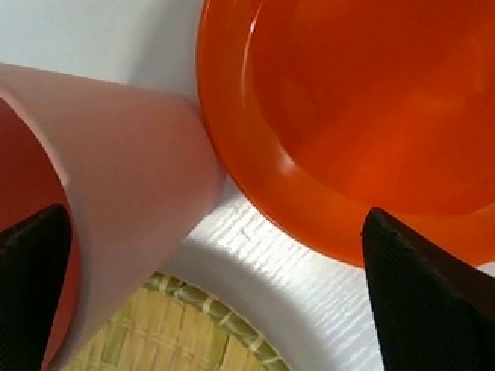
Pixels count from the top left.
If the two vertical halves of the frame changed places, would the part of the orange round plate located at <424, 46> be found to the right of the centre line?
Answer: no
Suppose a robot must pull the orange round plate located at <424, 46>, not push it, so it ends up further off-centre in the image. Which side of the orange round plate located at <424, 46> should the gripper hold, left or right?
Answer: right
